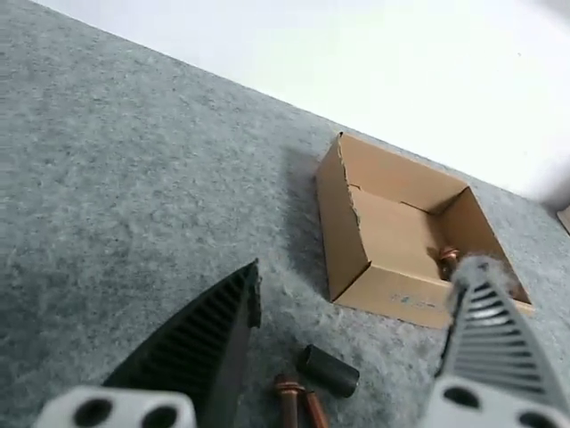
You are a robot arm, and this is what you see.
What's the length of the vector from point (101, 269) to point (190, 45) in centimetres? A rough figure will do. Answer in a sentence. That's roughly 28 centimetres.
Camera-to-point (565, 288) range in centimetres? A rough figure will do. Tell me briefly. Depth: 46 centimetres.
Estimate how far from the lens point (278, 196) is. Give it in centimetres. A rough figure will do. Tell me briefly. Depth: 35 centimetres.
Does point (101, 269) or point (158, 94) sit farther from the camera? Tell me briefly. Point (158, 94).
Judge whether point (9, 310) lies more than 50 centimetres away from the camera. No.
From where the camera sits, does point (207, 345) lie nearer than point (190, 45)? Yes.
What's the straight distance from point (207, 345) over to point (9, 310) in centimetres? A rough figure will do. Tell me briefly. approx 15 centimetres
